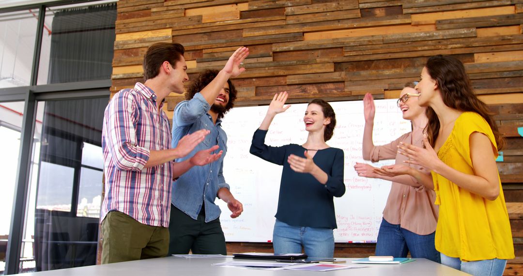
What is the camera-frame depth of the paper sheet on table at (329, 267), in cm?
111.7
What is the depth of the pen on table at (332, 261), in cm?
136.6
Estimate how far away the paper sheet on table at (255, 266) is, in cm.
119.7
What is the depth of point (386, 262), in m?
1.339
